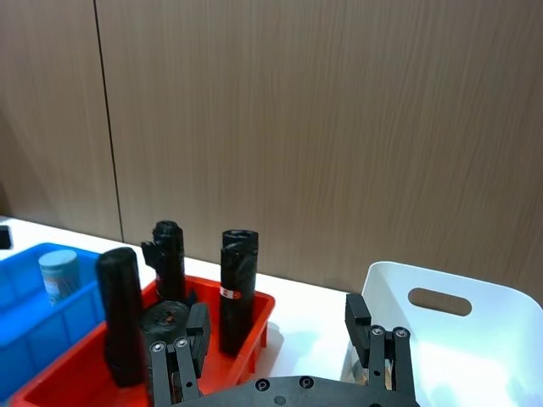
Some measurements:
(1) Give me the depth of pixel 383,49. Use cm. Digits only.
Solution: 46.3
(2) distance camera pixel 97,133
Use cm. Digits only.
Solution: 65.8
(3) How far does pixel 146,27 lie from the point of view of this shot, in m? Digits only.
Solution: 0.560
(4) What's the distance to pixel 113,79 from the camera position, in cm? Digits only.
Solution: 61.1
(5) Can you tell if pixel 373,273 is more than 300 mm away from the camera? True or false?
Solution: true
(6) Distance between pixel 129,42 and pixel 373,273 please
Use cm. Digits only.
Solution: 55.4
